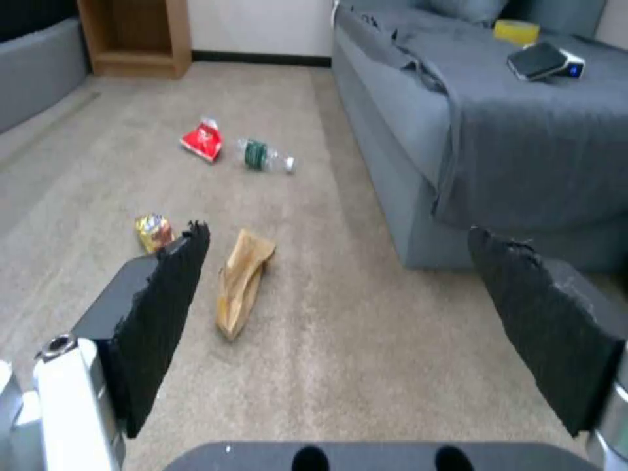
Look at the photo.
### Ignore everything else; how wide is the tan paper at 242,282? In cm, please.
~8.1 cm

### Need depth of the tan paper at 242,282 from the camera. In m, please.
~0.596 m

